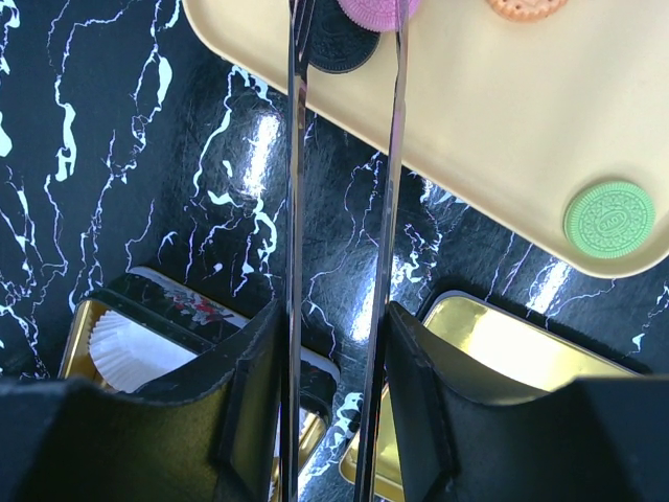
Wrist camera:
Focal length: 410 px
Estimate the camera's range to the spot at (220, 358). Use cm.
9.2 cm.
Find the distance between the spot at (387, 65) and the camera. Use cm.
22.3 cm.
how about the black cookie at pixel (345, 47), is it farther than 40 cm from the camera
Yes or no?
No.
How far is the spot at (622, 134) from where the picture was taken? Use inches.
8.6 in.
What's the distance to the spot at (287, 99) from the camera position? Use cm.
22.7 cm.
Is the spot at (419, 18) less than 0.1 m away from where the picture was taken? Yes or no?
No.
